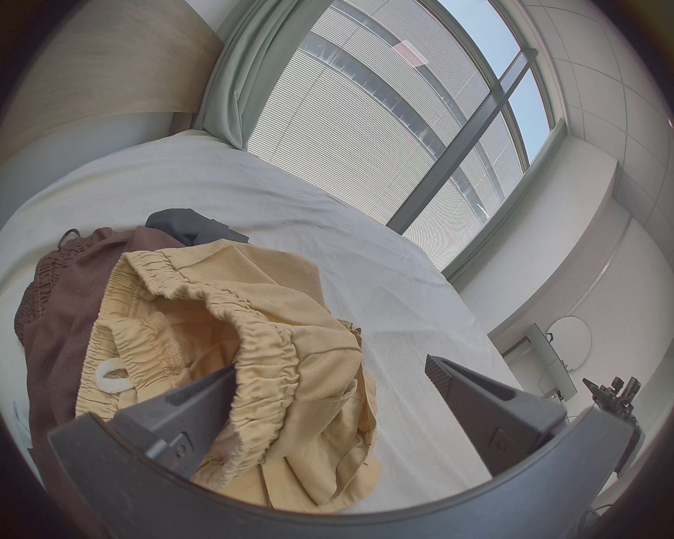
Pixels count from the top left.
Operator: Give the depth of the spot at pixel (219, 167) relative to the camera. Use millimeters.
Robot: 471
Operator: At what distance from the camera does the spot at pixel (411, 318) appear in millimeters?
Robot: 475
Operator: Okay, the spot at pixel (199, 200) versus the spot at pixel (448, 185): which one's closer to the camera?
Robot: spot at pixel (199, 200)
